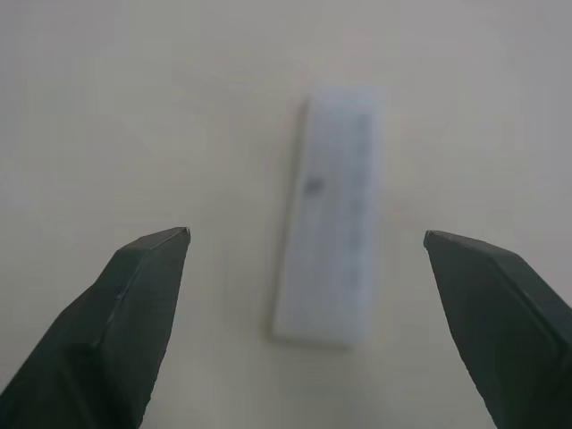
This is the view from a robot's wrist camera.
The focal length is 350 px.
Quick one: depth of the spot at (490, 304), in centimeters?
about 7 cm
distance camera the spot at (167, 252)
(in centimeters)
about 8 cm
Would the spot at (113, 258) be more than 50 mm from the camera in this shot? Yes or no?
yes
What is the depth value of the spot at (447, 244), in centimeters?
about 9 cm
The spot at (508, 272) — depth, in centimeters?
about 7 cm
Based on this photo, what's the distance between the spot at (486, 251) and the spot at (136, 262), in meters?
about 0.07 m
